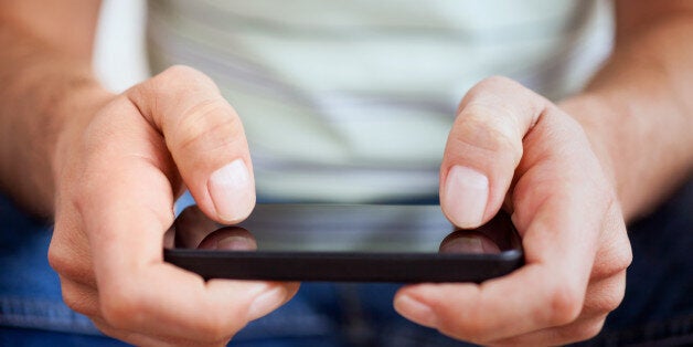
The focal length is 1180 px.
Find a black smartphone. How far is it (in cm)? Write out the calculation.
Pixel: (347, 244)
Endpoints: (168, 248), (522, 251)
Span in the image = sqrt((522 - 168)**2 + (251 - 248)**2) = 354 px
Real span ~ 12.3 cm
Depth = focal length * real span / span in the image = 1180 * 12.3 / 354 = 41.0 cm
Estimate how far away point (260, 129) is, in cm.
56.7
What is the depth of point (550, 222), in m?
0.394
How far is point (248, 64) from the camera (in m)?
0.570
